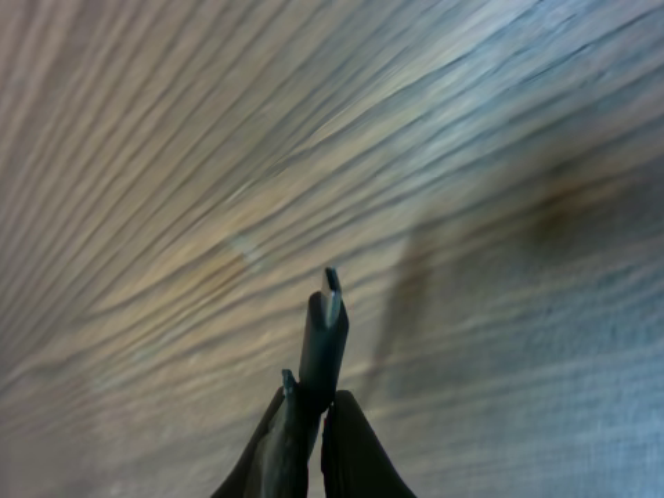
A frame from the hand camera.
Q: Under 26 centimetres from the camera, the spot at (547, 166)?
A: yes
Q: Under 5 centimetres from the camera, the spot at (450, 238)?
A: no
Q: Under 7 centimetres from the camera, the spot at (412, 176)?
A: no
Q: Under 5 centimetres from the camera, the spot at (455, 343)?
A: no
Q: Under 5 centimetres from the camera, the spot at (506, 298)?
A: no
Q: Under 30 centimetres from the camera, the spot at (50, 188)?
A: yes
Q: Give the depth of the spot at (388, 122) relative to the camera. Measure in centimeters.
A: That's 12.7 centimetres.
Q: What distance separates the spot at (455, 343) from the spot at (50, 188)? Measure in centimeters.
A: Just about 18.6 centimetres.
